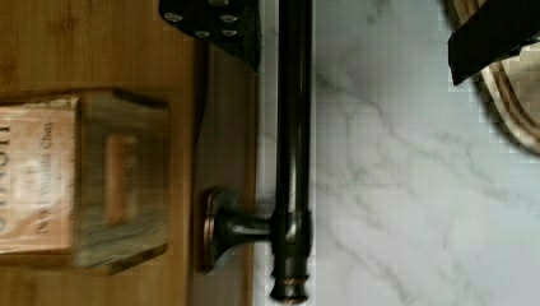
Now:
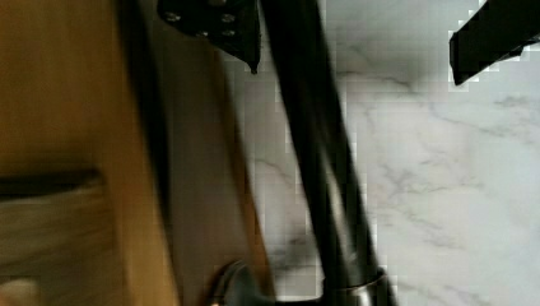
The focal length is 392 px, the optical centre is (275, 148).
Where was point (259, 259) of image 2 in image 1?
[247, 199]
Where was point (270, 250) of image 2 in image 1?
[257, 198]
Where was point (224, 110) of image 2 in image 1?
[250, 94]
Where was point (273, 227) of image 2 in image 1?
[263, 183]
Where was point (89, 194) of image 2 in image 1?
[163, 113]
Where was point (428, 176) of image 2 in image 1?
[377, 174]
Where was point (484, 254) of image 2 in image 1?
[401, 238]
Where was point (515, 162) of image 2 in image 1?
[439, 180]
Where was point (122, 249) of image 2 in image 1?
[170, 146]
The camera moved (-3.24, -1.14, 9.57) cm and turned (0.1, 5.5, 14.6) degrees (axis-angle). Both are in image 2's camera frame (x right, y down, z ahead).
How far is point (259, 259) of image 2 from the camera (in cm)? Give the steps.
In image 1: (247, 199)
Lens distortion: small
Without the rotation = (247, 199) rotated by (-0.1, -5.5, -14.6) degrees = (223, 210)
Parallax in y = 210 - 259 = -49 px
Pixels from centre = 210 - 148 = 62 px
Depth = (focal length * move down - pixels from centre * move ahead) / parallax = (392 * (-1.14) - 62 * 9.57) / (-49) = (-446.88 - 593.34) / (-49) = -1040.22 / (-49) = 21.2 cm
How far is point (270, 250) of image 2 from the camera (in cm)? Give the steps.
In image 1: (257, 198)
Lens distortion: small
Without the rotation = (257, 198) rotated by (-0.1, -5.5, -14.6) degrees = (233, 207)
Parallax in y = 207 - 250 = -43 px
Pixels from centre = 207 - 148 = 59 px
Depth = (focal length * move down - pixels from centre * move ahead) / parallax = (392 * (-1.14) - 59 * 9.57) / (-43) = (-446.88 - 564.63) / (-43) = -1011.51 / (-43) = 23.5 cm
